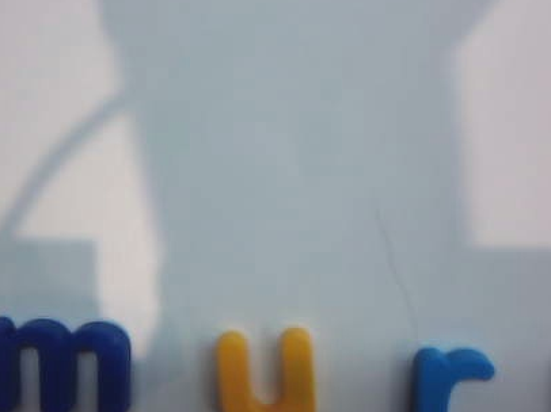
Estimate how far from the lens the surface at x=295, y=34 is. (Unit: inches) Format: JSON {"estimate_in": 5.4}
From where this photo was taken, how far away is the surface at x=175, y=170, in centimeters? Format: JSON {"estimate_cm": 13.9}
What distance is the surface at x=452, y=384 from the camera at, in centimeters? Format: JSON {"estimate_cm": 13.8}
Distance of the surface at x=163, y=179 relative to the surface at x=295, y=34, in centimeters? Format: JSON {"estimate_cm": 4.3}
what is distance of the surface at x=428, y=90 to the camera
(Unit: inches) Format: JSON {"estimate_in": 5.4}
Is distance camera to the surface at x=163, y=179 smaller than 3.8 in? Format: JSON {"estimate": false}
